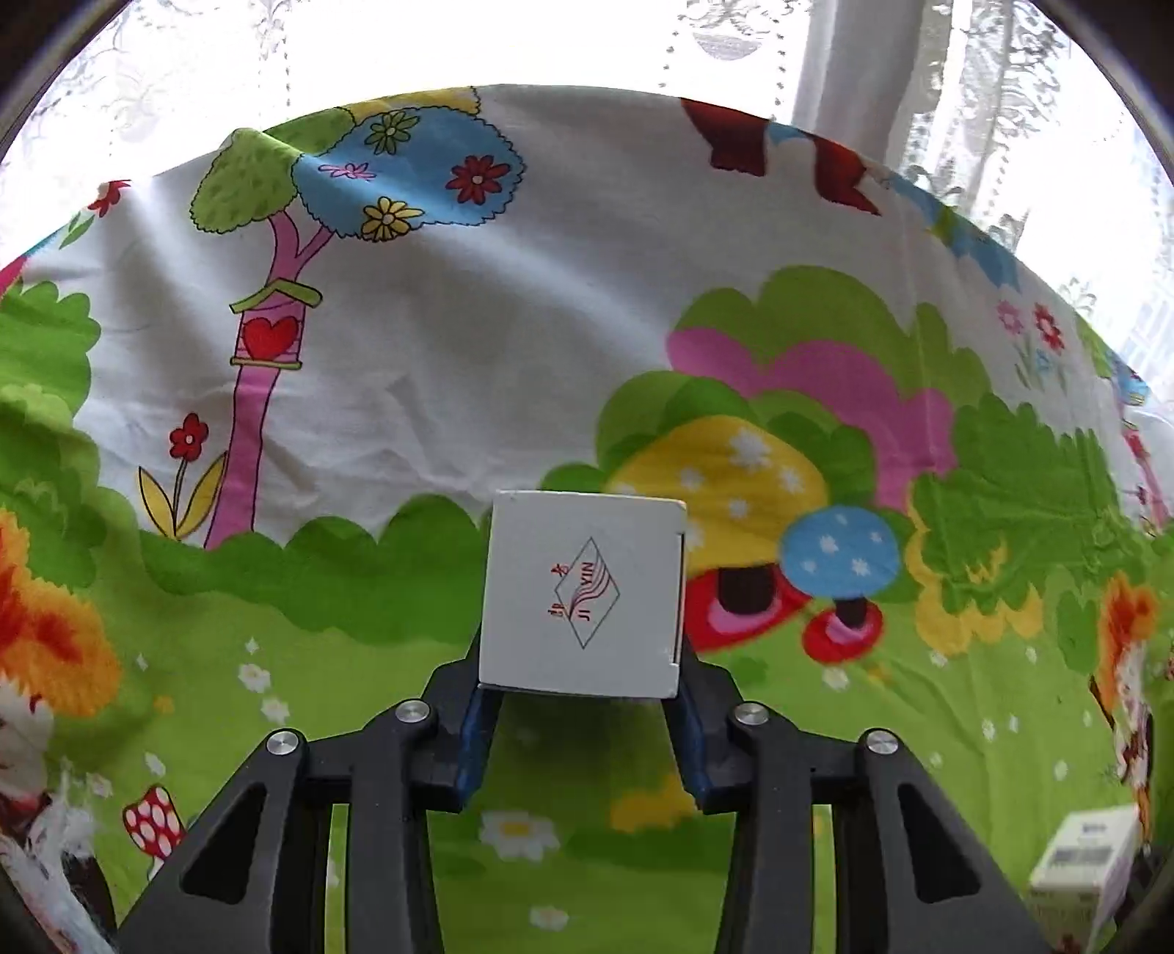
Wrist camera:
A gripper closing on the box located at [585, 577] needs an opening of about 0.04 m.
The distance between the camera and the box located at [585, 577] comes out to 0.09 m.
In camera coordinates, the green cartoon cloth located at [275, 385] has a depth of 0.14 m.
